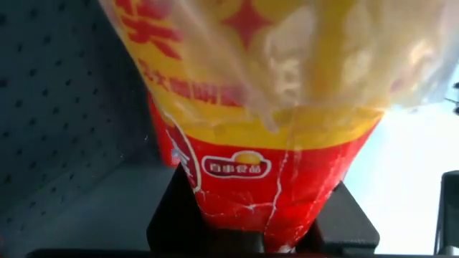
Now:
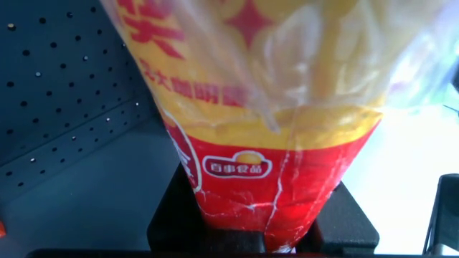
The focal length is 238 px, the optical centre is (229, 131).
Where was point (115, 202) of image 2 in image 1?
[120, 227]
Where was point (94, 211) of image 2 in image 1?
[100, 239]
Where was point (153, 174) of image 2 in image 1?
[156, 196]
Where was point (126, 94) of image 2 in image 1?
[124, 120]
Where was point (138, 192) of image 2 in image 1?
[141, 215]
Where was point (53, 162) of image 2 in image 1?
[58, 193]
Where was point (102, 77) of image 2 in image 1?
[99, 107]
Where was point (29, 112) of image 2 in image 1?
[31, 148]
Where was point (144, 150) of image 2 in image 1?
[145, 172]
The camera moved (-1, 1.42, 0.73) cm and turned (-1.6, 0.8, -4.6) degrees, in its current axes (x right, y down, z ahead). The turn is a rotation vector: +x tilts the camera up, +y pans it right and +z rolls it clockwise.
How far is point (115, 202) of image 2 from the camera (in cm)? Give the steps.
In image 1: (120, 227)
Lens distortion: small
With the camera's turn undone = (120, 227) rotated by (1.6, -0.8, 4.6) degrees = (110, 211)
Parallax in y = 211 - 202 = 9 px, too small to triangulate
Depth by eye ~ 30.1 cm
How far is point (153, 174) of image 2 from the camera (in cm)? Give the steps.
In image 1: (156, 196)
Lens distortion: small
With the camera's turn undone = (156, 196) rotated by (1.6, -0.8, 4.6) degrees = (148, 183)
Parallax in y = 183 - 174 = 9 px, too small to triangulate
Depth by eye ~ 33.8 cm
